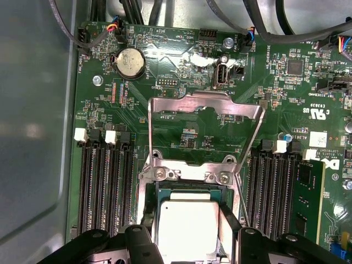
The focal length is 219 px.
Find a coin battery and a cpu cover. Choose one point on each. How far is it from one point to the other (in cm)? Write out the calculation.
Coin battery: pixel (130, 61), depth: about 15.5 cm
Cpu cover: pixel (204, 102), depth: about 11.1 cm
Difference across the image: about 5.9 cm
Depth difference = 15.5 - 11.1 = 4.4 cm
Straight-line distance = sqrt(difference across the image^2 + depth difference^2) = sqrt(5.9^2 + 4.4^2) = 7.4 cm
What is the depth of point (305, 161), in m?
0.148
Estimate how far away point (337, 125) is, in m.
0.163
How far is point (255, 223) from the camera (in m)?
0.162
